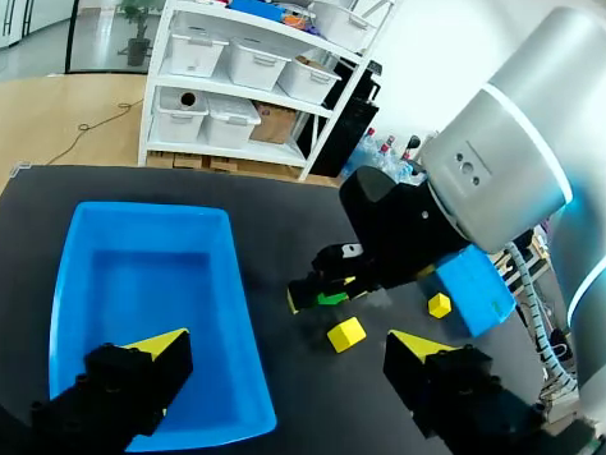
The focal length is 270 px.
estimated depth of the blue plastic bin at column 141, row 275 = 26 centimetres
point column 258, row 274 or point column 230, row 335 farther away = point column 258, row 274
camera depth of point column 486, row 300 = 42 centimetres
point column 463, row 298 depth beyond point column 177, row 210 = 21 centimetres
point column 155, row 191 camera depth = 35 centimetres
